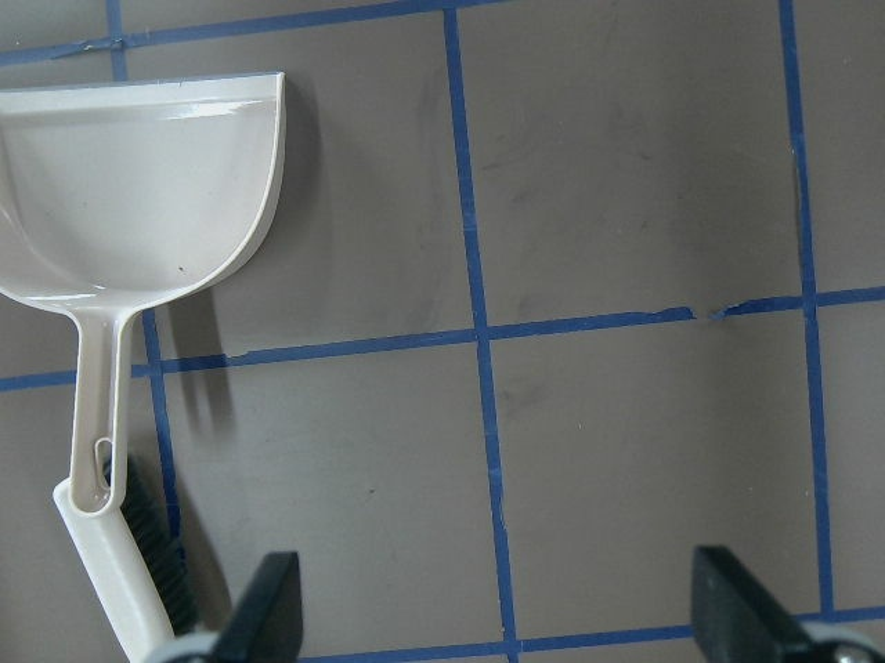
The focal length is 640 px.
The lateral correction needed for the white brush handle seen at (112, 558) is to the left.
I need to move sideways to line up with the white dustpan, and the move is 23.4 cm to the left.
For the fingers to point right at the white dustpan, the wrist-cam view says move up.
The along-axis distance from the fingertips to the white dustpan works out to 31.7 cm.
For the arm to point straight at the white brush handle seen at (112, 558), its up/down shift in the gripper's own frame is 12.0 cm down.
